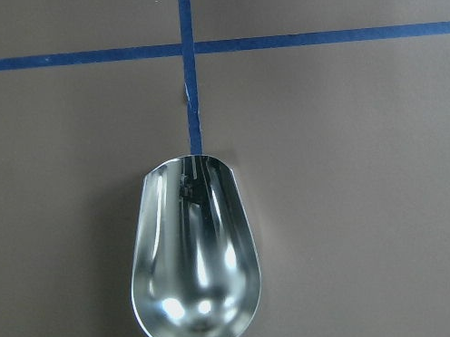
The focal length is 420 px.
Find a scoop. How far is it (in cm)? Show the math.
Location: (196, 285)
Opposite edges: (134, 254), (256, 254)
Span in pixels = 256 - 134 = 122 px
True span ≈ 9.4 cm
Depth = focal length × true span / span in pixels = 420 × 9.4 / 122 = 32.4 cm
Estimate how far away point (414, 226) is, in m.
0.356
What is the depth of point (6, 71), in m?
0.352
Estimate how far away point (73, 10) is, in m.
0.351
